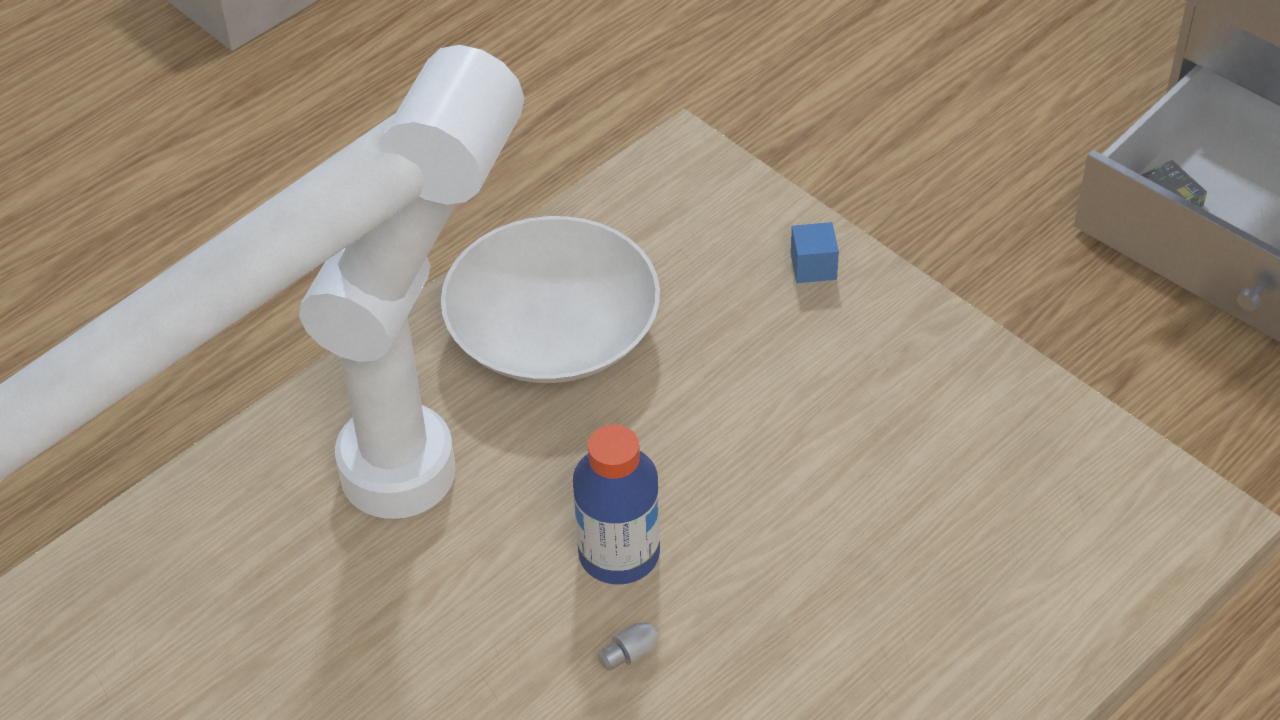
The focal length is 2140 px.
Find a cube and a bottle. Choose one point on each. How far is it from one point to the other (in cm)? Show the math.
Cube: pixel (814, 252), depth ≈ 145.4 cm
Bottle: pixel (616, 507), depth ≈ 125.8 cm
Gap in the image plane ≈ 20.7 cm
Depth gap = 145.4 - 125.8 = 19.6 cm
Straight-line distance = √(gap in the image plane² + depth gap²) = √(20.7² + 19.6²) = 28.5 cm
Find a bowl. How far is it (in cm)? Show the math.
Pixel: (550, 298)
Edge pixels: (441, 299), (658, 299)
Span in the image = 658 - 441 = 217 px
Actual span ≈ 14.5 cm
Distance = focal length × actual span / span in the image = 2140 × 14.5 / 217 = 143.0 cm
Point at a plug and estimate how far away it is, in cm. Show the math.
Pixel: (629, 646)
Edge pixels: (600, 663), (654, 629)
Span in the image = √((654 - 600)² + (663 - 629)²) = 64 px
Actual span ≈ 3.8 cm
Distance = focal length × actual span / span in the image = 2140 × 3.8 / 64 = 127.1 cm
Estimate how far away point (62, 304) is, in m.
2.663
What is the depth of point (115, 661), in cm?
128.8
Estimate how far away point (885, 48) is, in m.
2.936
